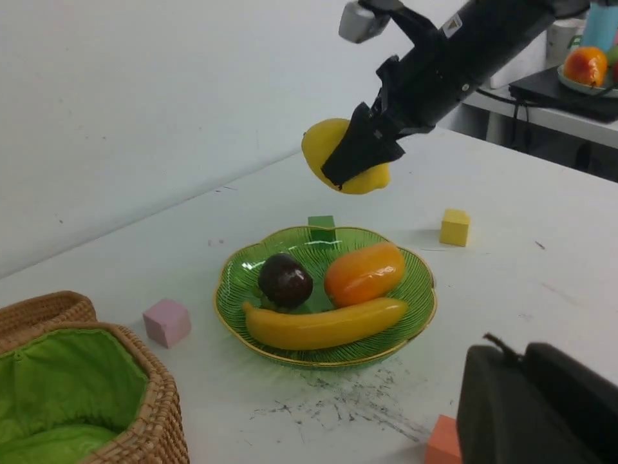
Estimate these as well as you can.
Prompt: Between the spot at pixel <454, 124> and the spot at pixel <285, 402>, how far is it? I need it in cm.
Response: 99.2 centimeters

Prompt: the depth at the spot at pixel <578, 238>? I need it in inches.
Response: 31.8 inches

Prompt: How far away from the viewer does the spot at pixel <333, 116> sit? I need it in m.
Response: 1.097 meters

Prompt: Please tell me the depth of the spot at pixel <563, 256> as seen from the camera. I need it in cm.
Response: 77.3 centimeters

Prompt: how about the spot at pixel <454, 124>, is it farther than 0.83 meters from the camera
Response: Yes

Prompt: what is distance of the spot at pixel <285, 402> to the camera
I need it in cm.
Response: 56.7 centimeters

